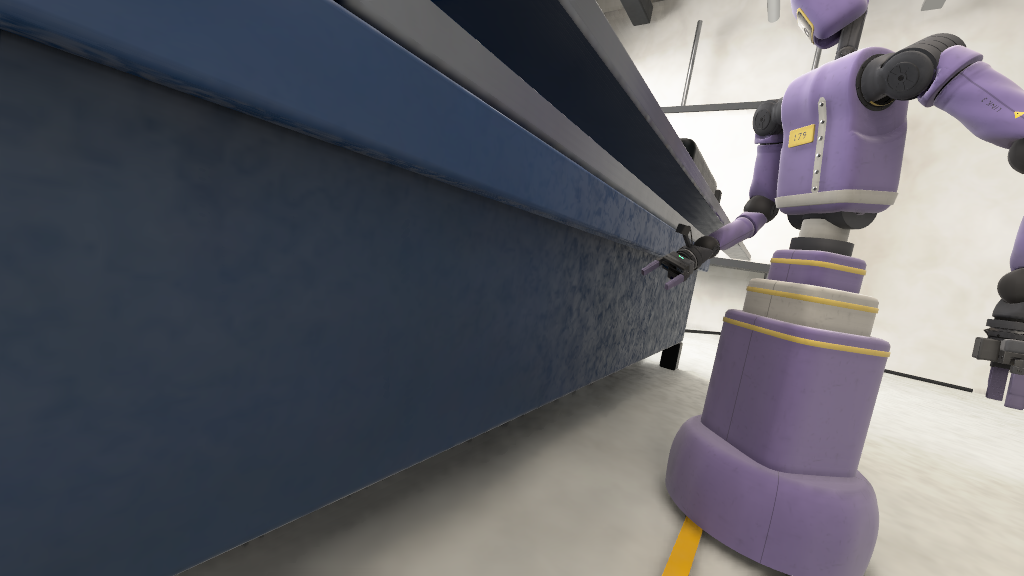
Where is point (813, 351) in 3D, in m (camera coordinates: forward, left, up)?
(0.826, -0.627, -0.132)

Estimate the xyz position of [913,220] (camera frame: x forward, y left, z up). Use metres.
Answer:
(4.029, -4.072, 0.685)

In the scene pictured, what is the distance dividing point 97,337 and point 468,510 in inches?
29.10

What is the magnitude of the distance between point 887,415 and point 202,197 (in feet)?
10.690

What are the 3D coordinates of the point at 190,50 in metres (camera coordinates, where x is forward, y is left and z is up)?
(0.293, 0.237, 0.175)

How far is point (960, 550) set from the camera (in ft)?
3.392

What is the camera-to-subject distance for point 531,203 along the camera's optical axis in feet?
2.324

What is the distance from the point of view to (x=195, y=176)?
1.148ft

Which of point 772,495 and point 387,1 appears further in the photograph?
point 772,495

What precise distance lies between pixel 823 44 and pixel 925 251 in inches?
180.04

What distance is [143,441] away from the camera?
13.99 inches

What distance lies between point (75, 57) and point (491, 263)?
0.535m

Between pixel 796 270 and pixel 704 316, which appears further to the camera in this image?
pixel 704 316

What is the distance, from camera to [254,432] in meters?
0.434

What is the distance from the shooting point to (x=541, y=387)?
99.4 cm

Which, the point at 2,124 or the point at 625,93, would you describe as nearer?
the point at 2,124

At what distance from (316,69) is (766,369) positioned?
0.990 metres

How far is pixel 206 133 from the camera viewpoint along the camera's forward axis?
350 mm

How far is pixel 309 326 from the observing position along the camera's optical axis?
0.463 metres

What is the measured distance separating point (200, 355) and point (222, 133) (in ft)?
0.683

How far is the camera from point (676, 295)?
6.936 ft

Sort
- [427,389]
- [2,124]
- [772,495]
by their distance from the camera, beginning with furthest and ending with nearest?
[772,495]
[427,389]
[2,124]

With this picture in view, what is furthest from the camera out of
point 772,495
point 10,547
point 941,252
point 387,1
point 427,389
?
point 941,252
